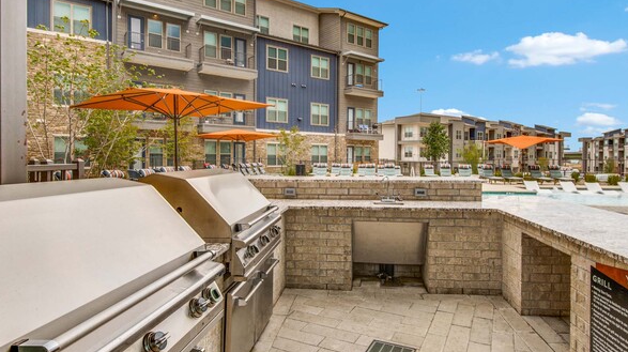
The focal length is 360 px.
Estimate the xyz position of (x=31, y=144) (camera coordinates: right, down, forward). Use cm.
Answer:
(-1067, -120, 1440)

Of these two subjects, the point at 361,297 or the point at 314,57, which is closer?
the point at 361,297

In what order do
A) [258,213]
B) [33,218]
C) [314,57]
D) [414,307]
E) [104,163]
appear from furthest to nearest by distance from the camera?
[314,57]
[104,163]
[414,307]
[258,213]
[33,218]

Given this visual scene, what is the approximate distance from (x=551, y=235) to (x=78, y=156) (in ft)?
48.9

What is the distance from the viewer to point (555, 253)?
15.0 ft

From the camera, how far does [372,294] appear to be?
18.4 feet

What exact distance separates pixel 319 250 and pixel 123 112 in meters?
8.93

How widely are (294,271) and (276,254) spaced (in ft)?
3.30

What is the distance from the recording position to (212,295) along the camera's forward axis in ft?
7.31

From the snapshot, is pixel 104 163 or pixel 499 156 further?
pixel 499 156

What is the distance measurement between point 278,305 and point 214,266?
10.5 feet

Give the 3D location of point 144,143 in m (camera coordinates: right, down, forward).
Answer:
(-7.30, -1.41, 16.24)

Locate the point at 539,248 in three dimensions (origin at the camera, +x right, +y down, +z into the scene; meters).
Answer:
(2.95, 0.95, 4.61)

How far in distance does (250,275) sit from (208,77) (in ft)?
53.3

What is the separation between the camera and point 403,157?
135 feet

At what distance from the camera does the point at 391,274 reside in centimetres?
639

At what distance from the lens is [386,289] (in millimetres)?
5812

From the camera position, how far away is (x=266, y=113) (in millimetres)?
20261

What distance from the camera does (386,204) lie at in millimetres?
5735

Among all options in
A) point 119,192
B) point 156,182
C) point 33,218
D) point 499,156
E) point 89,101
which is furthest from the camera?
point 499,156

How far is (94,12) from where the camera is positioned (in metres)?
15.3

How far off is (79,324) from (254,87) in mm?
18966

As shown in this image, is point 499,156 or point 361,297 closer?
point 361,297
